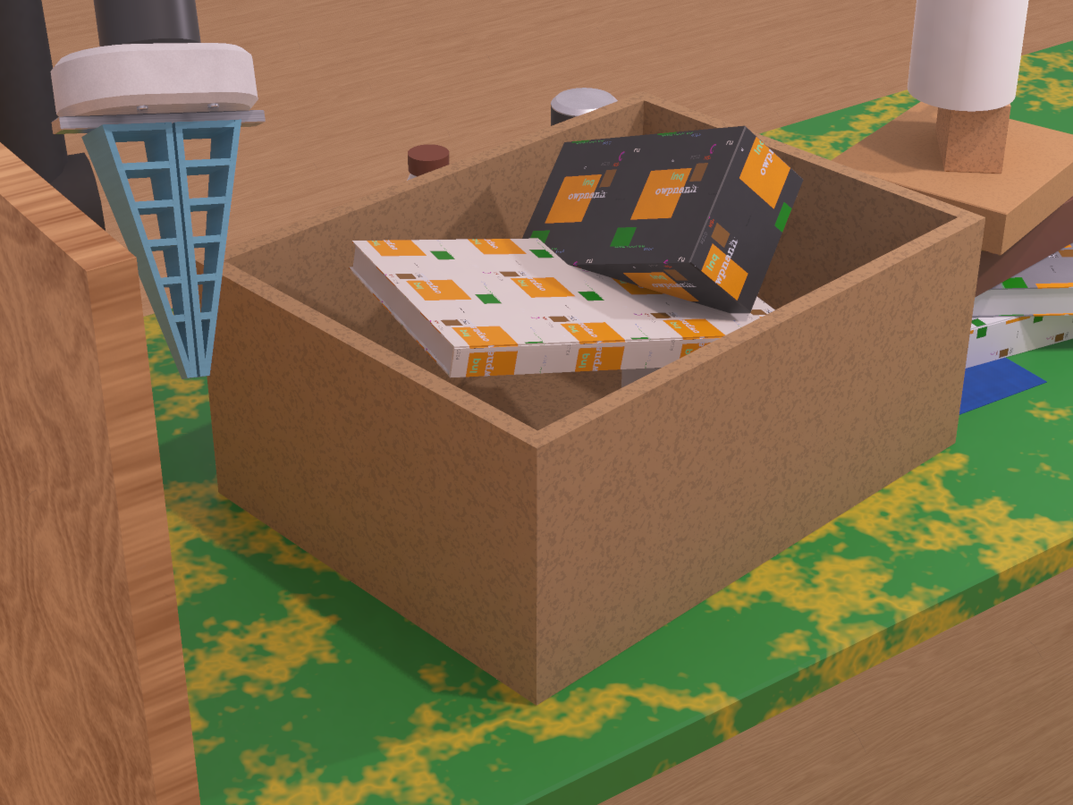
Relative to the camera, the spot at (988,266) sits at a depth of 4.5 ft.
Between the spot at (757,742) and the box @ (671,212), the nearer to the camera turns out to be the box @ (671,212).
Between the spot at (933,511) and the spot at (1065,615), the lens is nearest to the spot at (933,511).
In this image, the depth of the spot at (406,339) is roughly 4.3 ft.
